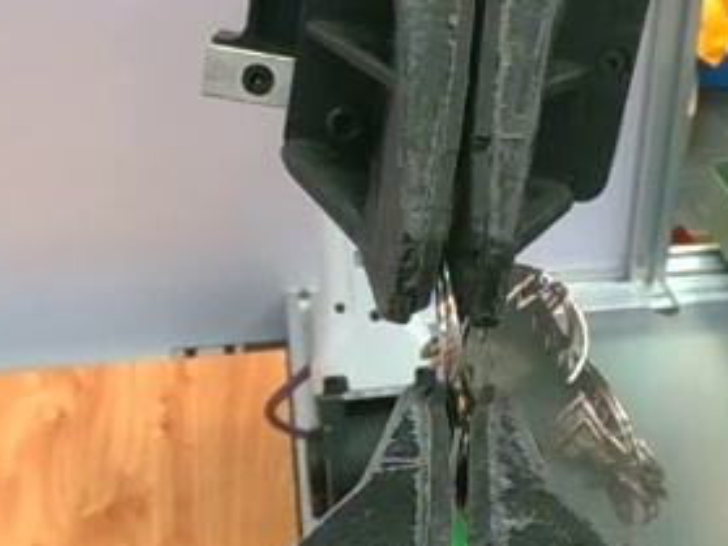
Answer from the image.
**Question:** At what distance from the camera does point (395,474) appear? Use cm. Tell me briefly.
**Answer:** 11.5 centimeters from the camera.

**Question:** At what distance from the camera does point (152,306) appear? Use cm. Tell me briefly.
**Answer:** 91.0 centimeters from the camera.

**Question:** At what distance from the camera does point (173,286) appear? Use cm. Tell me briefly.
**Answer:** 90.2 centimeters from the camera.

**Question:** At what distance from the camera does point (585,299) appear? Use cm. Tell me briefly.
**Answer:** 90.3 centimeters from the camera.

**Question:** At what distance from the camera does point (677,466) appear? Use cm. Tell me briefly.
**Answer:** 73.4 centimeters from the camera.

